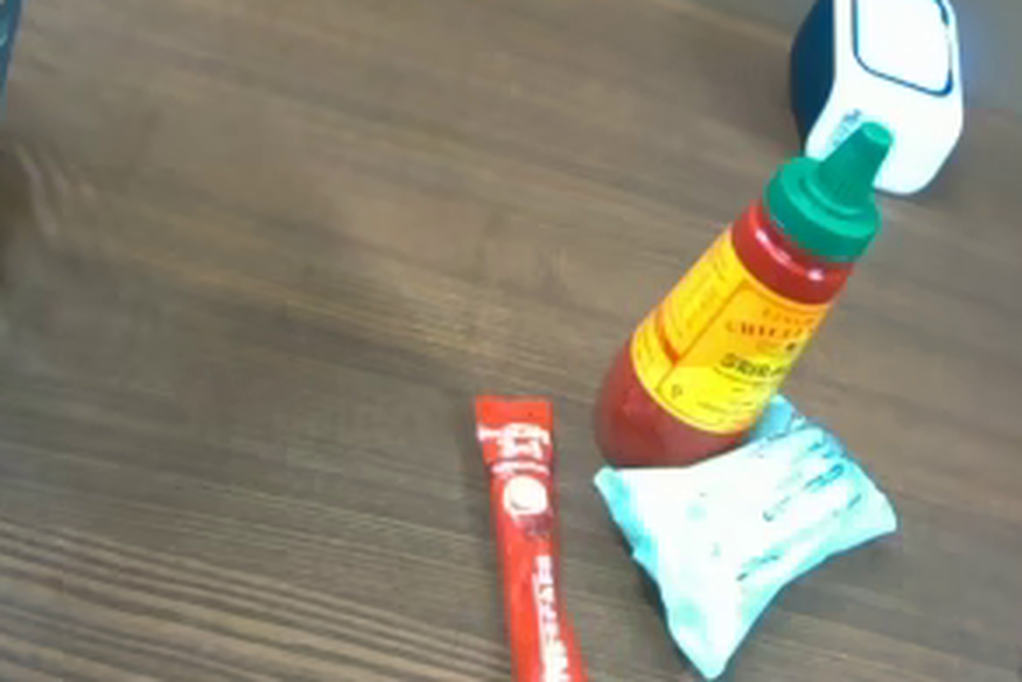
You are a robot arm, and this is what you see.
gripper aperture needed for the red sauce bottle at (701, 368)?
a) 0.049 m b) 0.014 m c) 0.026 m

a) 0.049 m

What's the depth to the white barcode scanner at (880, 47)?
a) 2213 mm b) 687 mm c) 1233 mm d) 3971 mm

b) 687 mm

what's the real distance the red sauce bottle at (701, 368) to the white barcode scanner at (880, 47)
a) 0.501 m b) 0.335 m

b) 0.335 m

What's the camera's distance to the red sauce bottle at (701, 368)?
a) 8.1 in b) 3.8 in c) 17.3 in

c) 17.3 in

